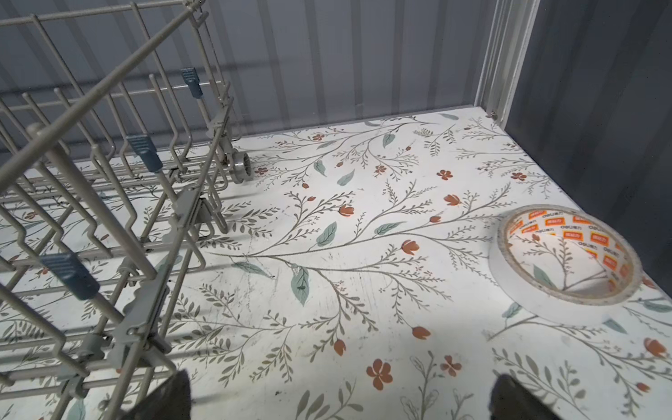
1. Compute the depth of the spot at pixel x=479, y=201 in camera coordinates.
29.5cm
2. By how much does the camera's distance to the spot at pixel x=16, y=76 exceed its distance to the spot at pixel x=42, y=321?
27.3cm
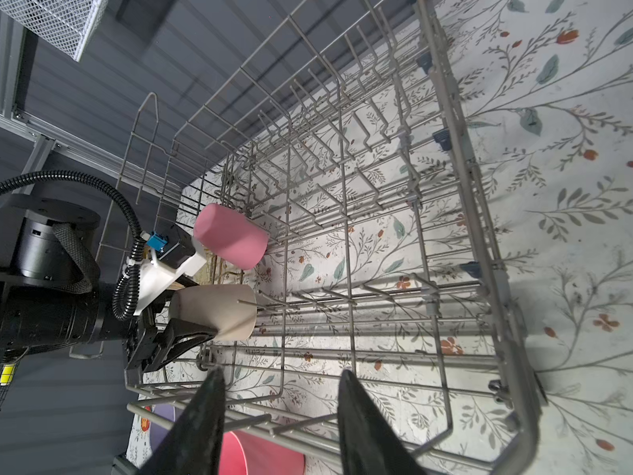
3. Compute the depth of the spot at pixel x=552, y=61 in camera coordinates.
31.0cm
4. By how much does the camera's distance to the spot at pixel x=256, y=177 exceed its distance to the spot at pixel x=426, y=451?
36.0cm
